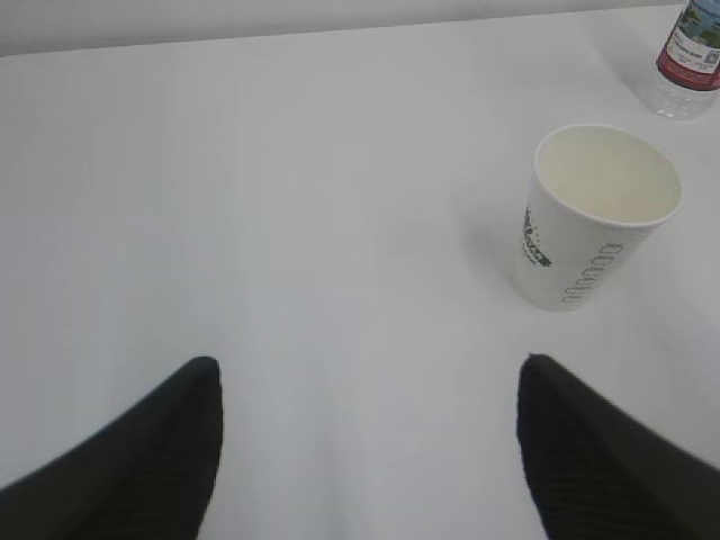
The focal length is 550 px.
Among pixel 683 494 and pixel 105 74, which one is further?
pixel 105 74

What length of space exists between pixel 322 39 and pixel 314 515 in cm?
48.7

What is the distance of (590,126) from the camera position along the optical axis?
1.151ft

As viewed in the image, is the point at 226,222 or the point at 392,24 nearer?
the point at 226,222

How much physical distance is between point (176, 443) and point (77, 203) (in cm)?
43.6

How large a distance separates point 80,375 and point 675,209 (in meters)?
0.381

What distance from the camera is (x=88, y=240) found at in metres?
0.443

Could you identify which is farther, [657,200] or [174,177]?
[174,177]

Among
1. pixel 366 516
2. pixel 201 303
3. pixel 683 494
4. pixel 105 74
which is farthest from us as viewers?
pixel 105 74

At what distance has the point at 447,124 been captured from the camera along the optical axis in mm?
533

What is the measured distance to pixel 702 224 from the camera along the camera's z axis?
45.7 cm

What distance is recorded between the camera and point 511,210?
1.527ft

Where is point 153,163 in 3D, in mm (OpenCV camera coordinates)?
(-184, -79, 496)

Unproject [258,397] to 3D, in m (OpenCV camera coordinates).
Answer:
(-0.067, 0.096, 0.363)

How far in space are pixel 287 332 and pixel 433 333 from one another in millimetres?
104

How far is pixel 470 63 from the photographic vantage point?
0.592 metres

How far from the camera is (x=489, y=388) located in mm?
368

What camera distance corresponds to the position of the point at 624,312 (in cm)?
40.5

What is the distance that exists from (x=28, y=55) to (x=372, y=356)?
505 millimetres

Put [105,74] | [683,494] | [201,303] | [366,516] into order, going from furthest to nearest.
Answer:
1. [105,74]
2. [201,303]
3. [366,516]
4. [683,494]

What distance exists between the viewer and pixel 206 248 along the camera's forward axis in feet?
1.438

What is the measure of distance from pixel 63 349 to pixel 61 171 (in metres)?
0.183

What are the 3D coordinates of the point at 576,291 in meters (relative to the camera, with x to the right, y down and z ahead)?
(0.149, 0.028, 0.383)
